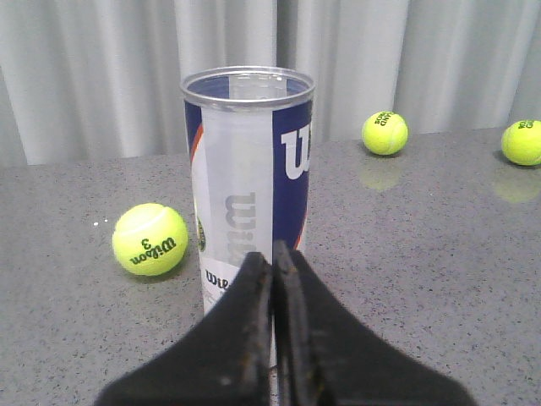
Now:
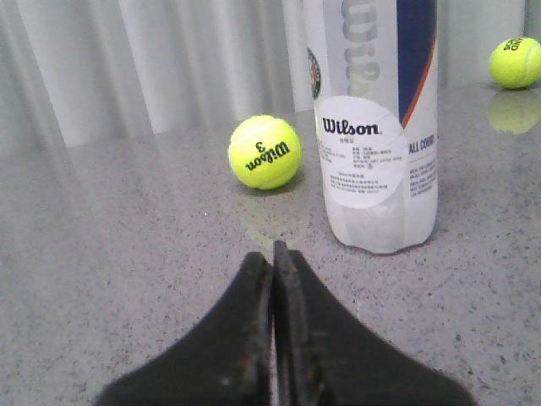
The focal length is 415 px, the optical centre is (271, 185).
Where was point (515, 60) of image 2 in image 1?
[383, 134]
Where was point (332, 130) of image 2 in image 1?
[214, 283]
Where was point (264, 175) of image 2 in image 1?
[148, 268]
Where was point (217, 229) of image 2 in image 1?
[97, 333]
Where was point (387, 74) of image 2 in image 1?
[263, 252]
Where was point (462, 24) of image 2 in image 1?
[345, 84]
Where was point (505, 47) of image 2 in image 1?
[376, 121]
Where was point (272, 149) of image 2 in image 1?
[158, 245]
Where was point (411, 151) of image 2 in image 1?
hidden
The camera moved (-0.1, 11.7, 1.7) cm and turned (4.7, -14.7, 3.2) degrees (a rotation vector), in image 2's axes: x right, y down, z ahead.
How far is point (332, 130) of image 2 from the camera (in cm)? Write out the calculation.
Match in image 1: (214, 283)
Lens distortion: small
Corrected for the turn = (214, 283) rotated by (-4.7, 14.7, -3.2) degrees = (328, 320)
Disparity in y = 320 - 130 = 190 px
Pixels from centre = 320 - 185 = 135 px
Depth = (focal length · move down - pixels from centre · move ahead) / disparity = (415 · 11.7 - 135 · 1.7) / 190 = (4855.5 - 229.5) / 190 = 4626 / 190 = 24.3 cm
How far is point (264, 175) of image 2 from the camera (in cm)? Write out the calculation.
Match in image 1: (148, 268)
Lens distortion: small
Corrected for the turn = (148, 268) rotated by (-4.7, 14.7, -3.2) degrees = (262, 304)
Disparity in y = 304 - 175 = 129 px
Pixels from centre = 304 - 185 = 119 px
Depth = (focal length · move down - pixels from centre · move ahead) / disparity = (415 · 11.7 - 119 · 1.7) / 129 = (4855.5 - 202.3) / 129 = 4653.2 / 129 = 36.1 cm
